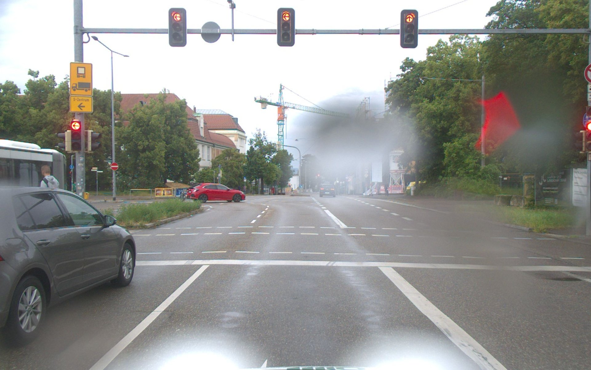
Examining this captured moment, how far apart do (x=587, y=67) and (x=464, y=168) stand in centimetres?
2787

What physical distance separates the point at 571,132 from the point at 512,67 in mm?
3961

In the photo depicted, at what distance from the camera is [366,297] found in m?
6.57

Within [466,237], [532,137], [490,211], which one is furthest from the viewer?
[532,137]

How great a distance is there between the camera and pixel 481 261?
385 inches

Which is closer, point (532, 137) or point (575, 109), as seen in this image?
point (575, 109)

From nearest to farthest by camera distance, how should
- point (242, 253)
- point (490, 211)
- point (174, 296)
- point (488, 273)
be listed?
point (174, 296) → point (488, 273) → point (242, 253) → point (490, 211)

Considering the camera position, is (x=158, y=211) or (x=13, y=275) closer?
(x=13, y=275)

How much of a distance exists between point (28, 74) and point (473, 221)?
6271cm

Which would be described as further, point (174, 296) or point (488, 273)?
point (488, 273)

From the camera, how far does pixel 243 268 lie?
8643 millimetres

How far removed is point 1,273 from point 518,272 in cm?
773

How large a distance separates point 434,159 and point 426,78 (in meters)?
8.32

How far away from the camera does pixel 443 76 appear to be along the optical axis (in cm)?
4724

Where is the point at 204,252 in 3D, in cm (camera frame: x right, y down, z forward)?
(-204, 143, 1061)

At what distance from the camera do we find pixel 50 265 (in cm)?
496

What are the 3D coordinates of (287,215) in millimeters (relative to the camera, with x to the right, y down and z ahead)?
(-582, 1437, 22003)

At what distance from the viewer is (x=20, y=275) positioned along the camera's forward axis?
4.51 m

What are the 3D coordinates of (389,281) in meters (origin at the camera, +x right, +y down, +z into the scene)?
(1.36, 1.44, 7.53)

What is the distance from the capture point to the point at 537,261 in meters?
9.95

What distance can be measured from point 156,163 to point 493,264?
50967mm

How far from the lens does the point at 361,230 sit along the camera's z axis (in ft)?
50.8

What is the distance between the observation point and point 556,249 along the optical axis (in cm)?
1176
